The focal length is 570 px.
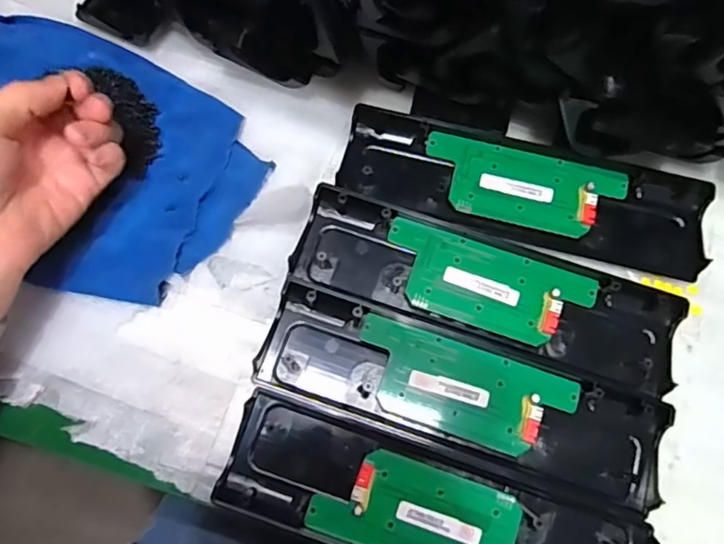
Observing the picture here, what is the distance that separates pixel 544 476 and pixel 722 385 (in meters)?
0.134

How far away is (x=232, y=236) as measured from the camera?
0.387 meters

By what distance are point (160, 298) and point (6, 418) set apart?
0.449 ft

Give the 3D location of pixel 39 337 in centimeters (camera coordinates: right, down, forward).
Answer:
(-20.4, 4.1, 36.3)

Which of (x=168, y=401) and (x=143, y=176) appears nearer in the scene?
(x=168, y=401)

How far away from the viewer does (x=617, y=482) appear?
13.46 inches

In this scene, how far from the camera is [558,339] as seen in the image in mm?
370

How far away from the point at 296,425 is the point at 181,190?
175 millimetres

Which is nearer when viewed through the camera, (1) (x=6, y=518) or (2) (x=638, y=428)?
(2) (x=638, y=428)

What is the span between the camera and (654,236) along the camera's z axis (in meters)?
0.394

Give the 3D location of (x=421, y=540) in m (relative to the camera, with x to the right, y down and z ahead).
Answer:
(0.034, 0.154, 0.329)

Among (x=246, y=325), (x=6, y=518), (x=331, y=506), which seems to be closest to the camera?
(x=331, y=506)

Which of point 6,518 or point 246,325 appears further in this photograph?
point 6,518

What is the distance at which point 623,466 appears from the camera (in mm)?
345

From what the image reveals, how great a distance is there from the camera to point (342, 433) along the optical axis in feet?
1.140

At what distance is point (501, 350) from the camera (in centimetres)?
36.7

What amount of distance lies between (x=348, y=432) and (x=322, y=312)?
76 mm

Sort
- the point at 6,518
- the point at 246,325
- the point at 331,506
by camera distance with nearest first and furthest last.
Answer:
the point at 331,506 < the point at 246,325 < the point at 6,518

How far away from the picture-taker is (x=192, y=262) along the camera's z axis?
1.236ft

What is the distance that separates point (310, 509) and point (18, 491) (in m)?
0.965

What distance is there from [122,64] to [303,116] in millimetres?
137

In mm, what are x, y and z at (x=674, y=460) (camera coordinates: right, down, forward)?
(191, 115, 351)

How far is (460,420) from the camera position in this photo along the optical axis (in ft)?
1.138
